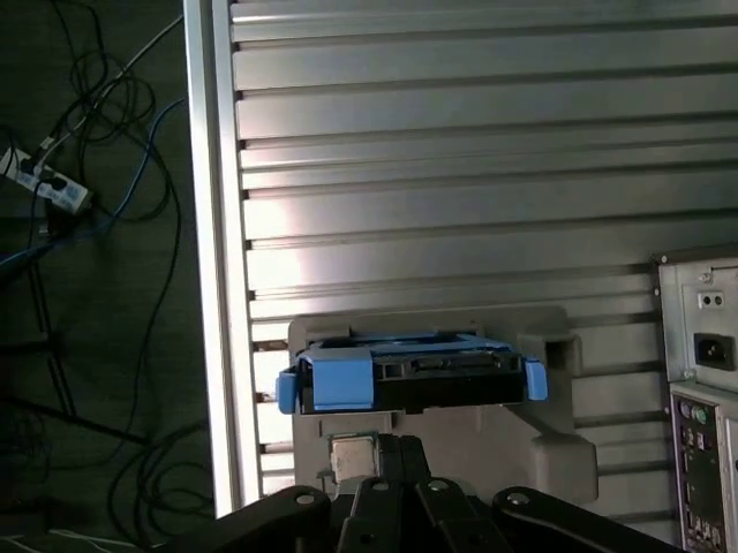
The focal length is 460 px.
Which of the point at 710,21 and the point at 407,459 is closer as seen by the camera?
the point at 407,459

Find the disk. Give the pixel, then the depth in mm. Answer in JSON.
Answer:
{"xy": [445, 371], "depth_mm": 204}

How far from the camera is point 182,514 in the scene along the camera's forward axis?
116.9cm

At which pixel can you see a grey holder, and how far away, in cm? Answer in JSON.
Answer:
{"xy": [484, 442], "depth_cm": 35.2}

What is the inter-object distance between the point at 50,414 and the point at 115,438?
8.27 inches

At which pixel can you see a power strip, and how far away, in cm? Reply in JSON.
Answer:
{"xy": [47, 183], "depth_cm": 113.0}

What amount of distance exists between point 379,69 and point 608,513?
399 mm

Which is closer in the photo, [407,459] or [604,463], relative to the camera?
[407,459]

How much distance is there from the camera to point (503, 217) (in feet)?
1.19

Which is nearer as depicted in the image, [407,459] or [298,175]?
[407,459]

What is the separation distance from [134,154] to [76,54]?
0.30m

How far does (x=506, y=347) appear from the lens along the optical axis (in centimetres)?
22.7

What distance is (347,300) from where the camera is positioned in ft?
1.18

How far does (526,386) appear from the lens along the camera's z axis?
20.3 cm

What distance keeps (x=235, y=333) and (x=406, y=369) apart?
19.4 centimetres

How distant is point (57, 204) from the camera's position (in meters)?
1.14

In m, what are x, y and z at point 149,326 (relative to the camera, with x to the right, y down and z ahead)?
(-0.565, 0.113, 1.167)

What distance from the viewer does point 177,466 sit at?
1.17m

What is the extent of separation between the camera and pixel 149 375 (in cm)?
116.5

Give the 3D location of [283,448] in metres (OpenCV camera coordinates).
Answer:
(-0.067, 0.130, 0.356)
